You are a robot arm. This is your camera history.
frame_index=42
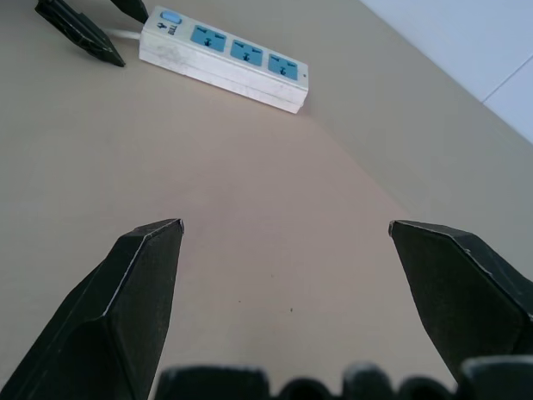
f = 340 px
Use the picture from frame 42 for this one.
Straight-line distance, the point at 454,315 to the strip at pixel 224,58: 307 mm.
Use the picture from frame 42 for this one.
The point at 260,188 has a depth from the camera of 304 mm.
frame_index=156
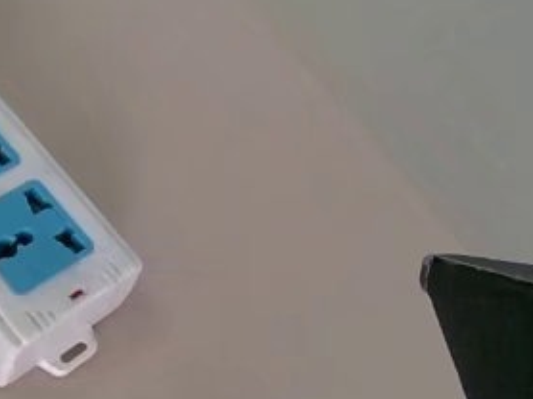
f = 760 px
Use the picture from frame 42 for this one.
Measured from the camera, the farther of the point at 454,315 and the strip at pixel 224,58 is the strip at pixel 224,58.
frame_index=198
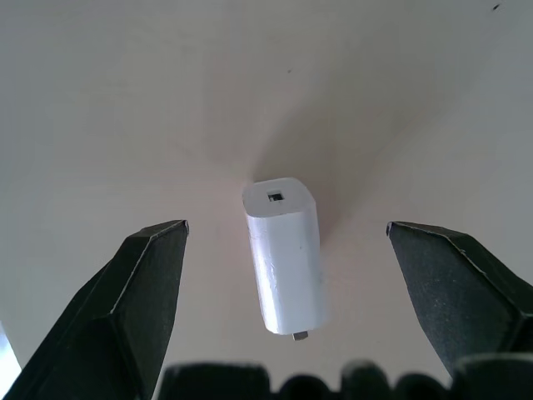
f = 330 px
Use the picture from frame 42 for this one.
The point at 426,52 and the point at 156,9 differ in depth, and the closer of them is the point at 156,9.
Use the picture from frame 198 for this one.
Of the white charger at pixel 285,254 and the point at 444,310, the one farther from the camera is the white charger at pixel 285,254.
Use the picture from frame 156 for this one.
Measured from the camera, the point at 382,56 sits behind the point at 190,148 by 83 mm.
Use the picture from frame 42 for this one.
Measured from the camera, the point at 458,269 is 72 mm away.
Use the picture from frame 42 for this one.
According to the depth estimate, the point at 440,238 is 78 mm from the camera.
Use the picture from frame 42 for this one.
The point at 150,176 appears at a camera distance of 263 mm.
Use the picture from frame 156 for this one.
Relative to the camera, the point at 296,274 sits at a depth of 341 mm.
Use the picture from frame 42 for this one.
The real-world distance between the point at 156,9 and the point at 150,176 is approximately 176 mm.
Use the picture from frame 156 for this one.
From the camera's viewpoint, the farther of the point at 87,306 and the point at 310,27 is the point at 310,27.
